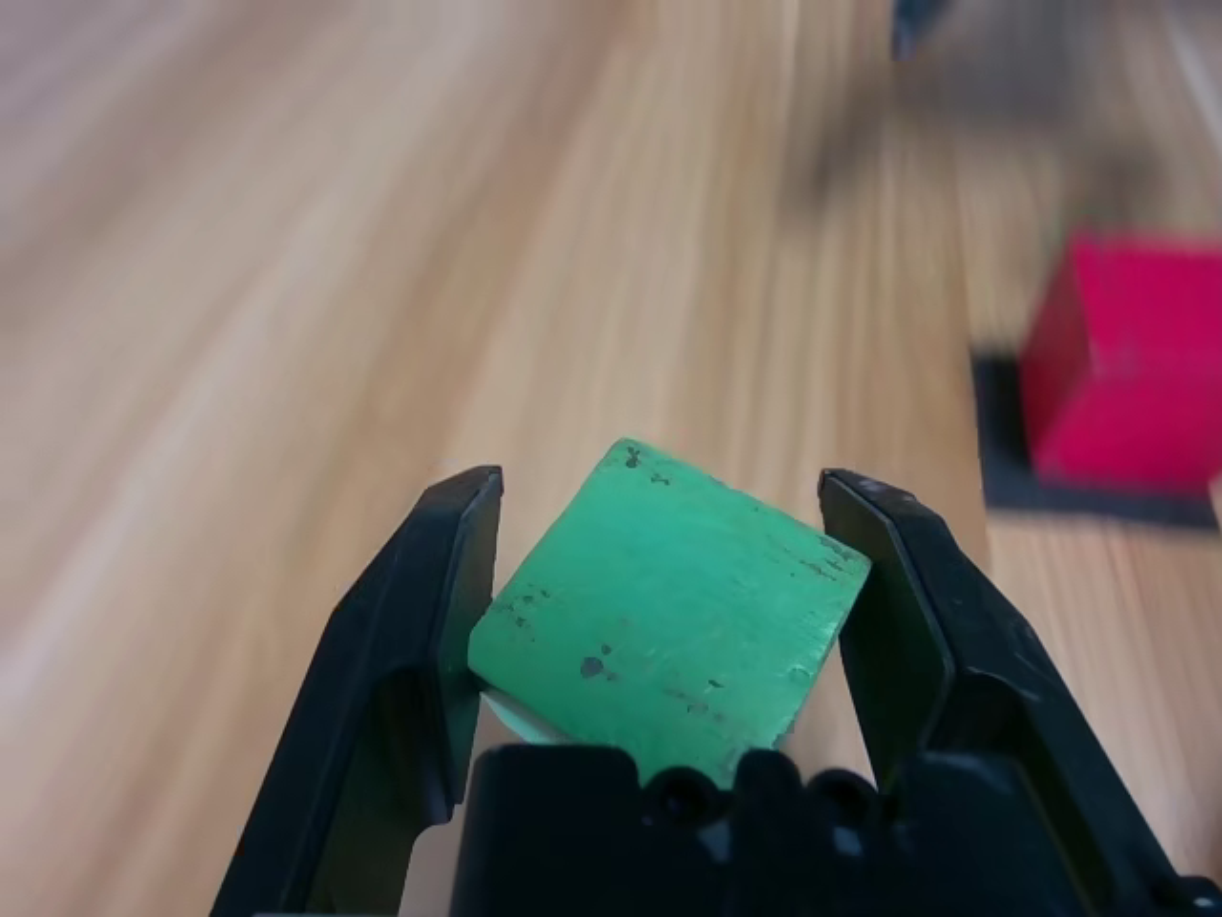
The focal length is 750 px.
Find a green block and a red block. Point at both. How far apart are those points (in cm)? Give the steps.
Green block: at (673, 616), depth: about 9.0 cm
Red block: at (1121, 358), depth: about 15.0 cm
Gap across the image: about 10.4 cm
Depth gap = 15.0 - 9.0 = 6.0 cm
Total distance = sqrt(gap across the image^2 + depth gap^2) = sqrt(10.4^2 + 6.0^2) = 12.0 cm
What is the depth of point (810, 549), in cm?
9.6
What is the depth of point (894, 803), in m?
0.061
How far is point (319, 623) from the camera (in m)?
0.177
